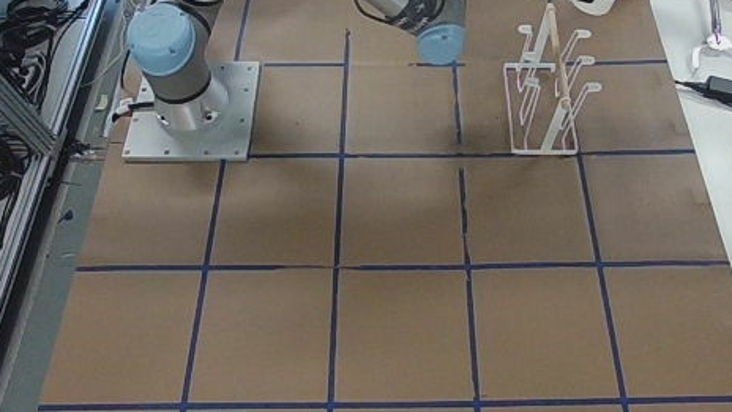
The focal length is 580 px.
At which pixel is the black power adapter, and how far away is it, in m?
(729, 89), 1.330 m
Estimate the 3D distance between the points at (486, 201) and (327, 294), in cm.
35.1
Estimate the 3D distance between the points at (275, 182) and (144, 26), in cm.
36.6
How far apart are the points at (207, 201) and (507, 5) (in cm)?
82.1
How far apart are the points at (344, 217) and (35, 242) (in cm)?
140.3
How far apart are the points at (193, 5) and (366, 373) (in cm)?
73.6
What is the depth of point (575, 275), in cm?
105.1
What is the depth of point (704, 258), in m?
1.059
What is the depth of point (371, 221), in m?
1.106
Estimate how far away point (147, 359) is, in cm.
98.2
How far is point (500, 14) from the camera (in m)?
1.367
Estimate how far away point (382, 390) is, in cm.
95.4
